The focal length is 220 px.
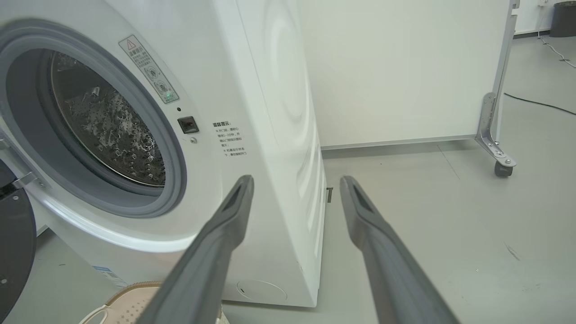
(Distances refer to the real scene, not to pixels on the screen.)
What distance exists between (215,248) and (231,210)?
1.7cm

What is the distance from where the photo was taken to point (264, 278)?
0.415 m

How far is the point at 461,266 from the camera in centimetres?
48.9

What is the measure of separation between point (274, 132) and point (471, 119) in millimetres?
795

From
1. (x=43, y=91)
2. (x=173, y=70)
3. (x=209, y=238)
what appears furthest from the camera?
(x=43, y=91)

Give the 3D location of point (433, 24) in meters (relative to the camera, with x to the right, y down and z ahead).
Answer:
(0.412, -0.392, 0.603)

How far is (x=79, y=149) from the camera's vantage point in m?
0.425

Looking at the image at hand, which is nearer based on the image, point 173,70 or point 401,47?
point 173,70

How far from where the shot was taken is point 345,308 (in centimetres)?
46.8

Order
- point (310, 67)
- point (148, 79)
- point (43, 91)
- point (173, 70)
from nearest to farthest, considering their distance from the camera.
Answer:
point (173, 70) < point (148, 79) < point (43, 91) < point (310, 67)

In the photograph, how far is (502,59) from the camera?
0.612 meters

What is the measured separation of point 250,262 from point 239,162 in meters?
0.215

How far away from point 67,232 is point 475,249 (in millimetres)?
921

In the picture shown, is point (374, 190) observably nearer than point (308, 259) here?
No

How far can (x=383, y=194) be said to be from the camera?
0.728 meters

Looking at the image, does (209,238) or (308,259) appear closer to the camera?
(209,238)

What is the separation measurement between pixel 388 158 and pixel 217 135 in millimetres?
796

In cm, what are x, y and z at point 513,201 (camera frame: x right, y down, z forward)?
(63.3, 10.7, 59.2)

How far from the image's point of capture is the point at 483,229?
548 millimetres

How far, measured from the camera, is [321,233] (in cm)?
58.8

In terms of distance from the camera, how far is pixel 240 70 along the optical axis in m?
0.213

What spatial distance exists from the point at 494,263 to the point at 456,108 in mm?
493

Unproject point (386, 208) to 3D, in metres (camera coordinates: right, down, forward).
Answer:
(0.304, 0.139, 0.678)
